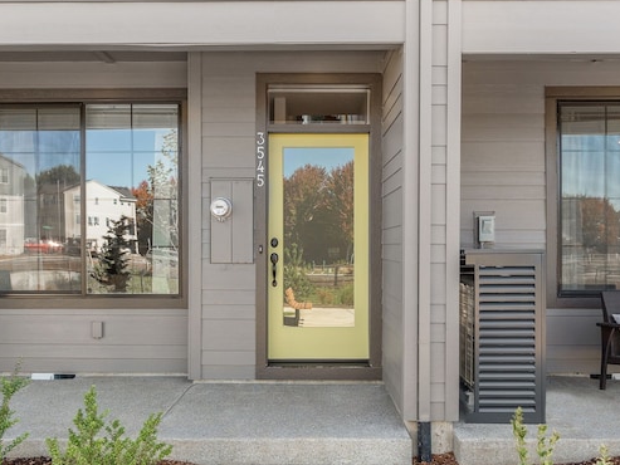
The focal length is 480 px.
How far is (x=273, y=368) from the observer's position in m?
3.76

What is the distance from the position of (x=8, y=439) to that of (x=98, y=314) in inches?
53.9

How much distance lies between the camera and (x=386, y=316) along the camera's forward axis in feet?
11.5

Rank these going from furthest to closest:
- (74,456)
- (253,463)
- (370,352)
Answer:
(370,352)
(253,463)
(74,456)

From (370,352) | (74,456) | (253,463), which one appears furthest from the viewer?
(370,352)

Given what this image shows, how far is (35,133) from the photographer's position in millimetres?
4097

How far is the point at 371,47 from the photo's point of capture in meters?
2.79

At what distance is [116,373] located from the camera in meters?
3.98

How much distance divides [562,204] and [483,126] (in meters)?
0.93

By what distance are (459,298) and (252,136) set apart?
1.98 metres

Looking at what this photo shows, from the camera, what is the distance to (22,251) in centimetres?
410

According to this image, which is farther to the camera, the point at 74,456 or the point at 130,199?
the point at 130,199

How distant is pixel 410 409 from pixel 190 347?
1.82m

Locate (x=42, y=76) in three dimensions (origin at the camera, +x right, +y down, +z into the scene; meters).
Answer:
(-2.21, -1.30, 3.99)

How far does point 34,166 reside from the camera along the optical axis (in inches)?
161

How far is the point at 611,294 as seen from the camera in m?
3.65

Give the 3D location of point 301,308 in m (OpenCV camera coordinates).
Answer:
(-0.07, 0.61, 3.87)

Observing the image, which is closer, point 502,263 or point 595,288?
point 502,263

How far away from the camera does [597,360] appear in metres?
3.89

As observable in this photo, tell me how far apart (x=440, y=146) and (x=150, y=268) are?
2616mm

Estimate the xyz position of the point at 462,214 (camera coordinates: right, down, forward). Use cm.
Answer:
(123, -15, 388)

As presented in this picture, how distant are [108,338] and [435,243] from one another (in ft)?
9.22
